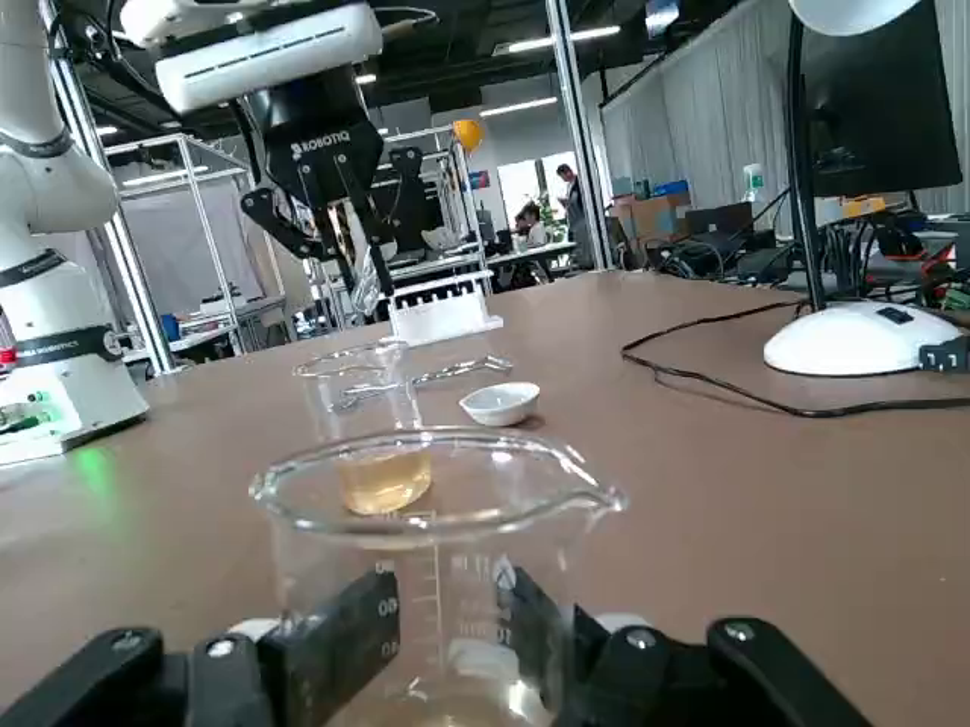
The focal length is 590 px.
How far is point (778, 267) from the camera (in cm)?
96.2
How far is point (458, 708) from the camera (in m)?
0.12
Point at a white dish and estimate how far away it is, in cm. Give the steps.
Position in the image: (500, 405)
Edge pixels: (464, 409), (537, 401)
Size in pixels = sqrt((537 - 464)^2 + (409 - 401)^2) = 73 px
Real size ≈ 6.0 cm
Distance = focal length * real size / size in pixels = 590 * 6.0 / 73 = 48.5 cm
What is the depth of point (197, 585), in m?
0.34
